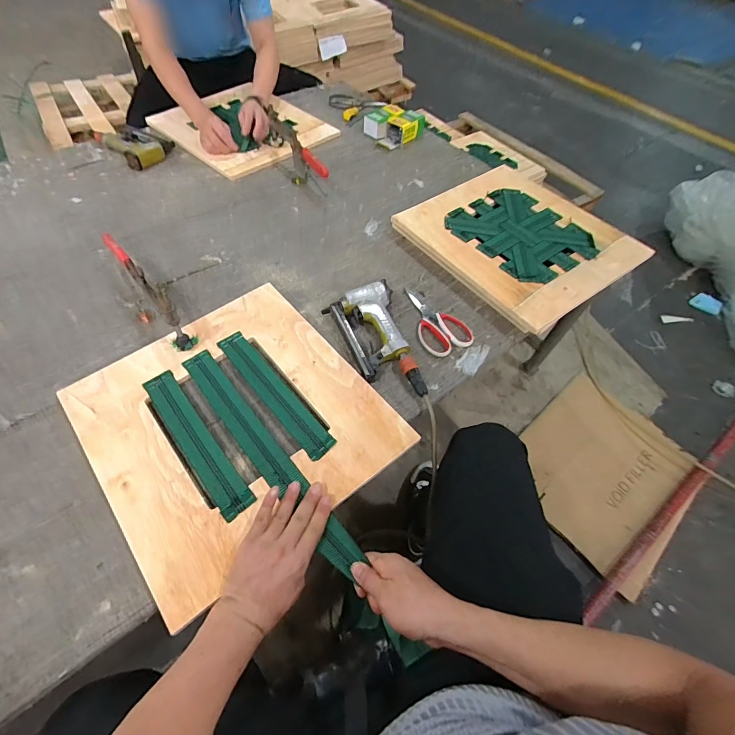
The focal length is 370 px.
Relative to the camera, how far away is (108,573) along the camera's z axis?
474 mm

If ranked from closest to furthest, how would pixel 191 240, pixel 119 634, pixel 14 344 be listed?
pixel 119 634 → pixel 14 344 → pixel 191 240

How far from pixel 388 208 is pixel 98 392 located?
2.482 feet

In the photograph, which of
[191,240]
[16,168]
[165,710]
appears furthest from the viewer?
[16,168]

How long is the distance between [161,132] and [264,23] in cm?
45.6

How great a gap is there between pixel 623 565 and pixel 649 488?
24.4cm

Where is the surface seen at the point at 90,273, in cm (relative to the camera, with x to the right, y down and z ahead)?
(-57.0, -19.4, 75.9)

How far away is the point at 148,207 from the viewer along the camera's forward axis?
899mm

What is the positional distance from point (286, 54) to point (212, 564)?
2.326 meters

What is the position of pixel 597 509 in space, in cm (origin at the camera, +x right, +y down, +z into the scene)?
(64.8, 40.0, 104.1)

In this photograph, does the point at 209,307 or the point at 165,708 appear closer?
the point at 165,708

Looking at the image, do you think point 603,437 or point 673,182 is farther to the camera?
point 673,182

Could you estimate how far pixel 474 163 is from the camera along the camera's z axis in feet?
3.637

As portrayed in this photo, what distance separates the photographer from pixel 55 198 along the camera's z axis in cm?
89.3

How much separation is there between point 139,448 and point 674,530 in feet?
4.246

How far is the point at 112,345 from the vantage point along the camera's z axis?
668mm

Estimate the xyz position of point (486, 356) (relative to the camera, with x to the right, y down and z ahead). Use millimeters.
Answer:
(224, -20, 691)

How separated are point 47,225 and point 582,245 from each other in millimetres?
1203

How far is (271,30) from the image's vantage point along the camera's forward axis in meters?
1.118

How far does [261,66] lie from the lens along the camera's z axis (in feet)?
3.750

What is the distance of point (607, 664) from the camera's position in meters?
0.336

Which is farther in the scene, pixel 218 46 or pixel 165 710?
pixel 218 46

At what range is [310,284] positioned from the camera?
2.549 feet
